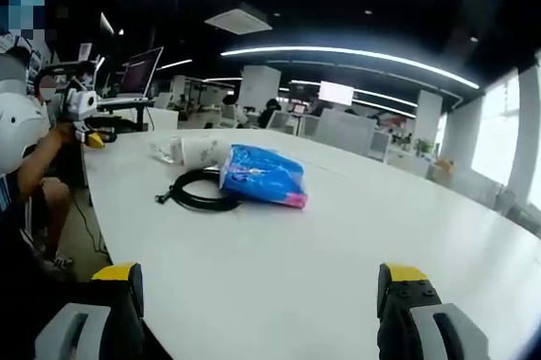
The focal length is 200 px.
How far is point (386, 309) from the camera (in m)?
0.060
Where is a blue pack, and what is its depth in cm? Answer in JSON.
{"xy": [258, 173], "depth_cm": 30.4}
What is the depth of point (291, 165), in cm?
33.6
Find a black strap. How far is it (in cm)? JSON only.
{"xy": [230, 202], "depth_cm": 28.7}
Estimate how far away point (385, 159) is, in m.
2.318
